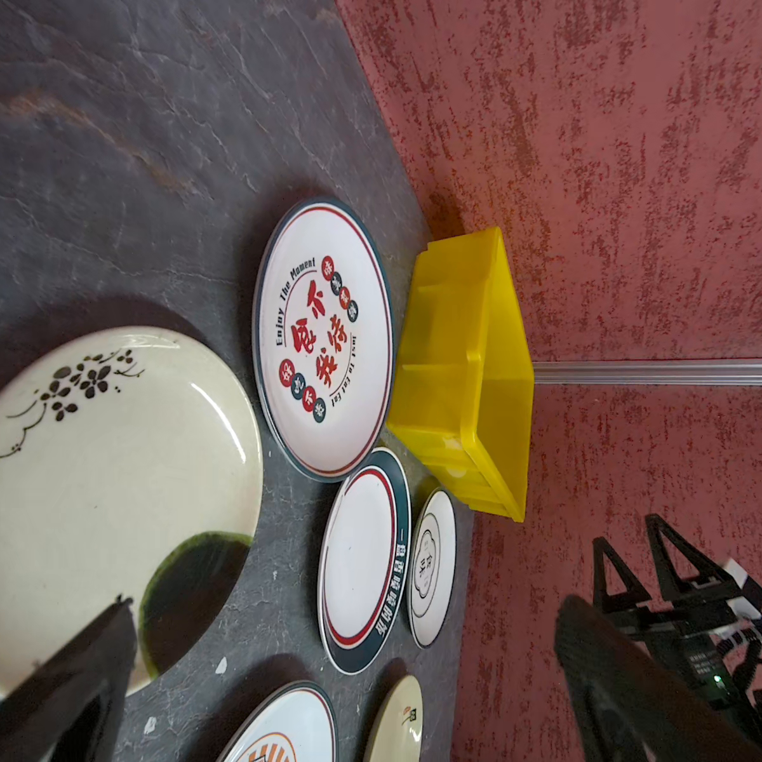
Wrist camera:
> Does the cream plate at 98,498 lie to the left of the gripper? Return a boolean.
true
> Can you tell me whether the plastic bin at 462,387 is within 20 centimetres of the gripper's fingertips in a straight line? Return a boolean.
false
> Against the plastic bin at 462,387, is the cream plate at 98,498 nearer to or farther from the camera? Reply closer or farther.
closer
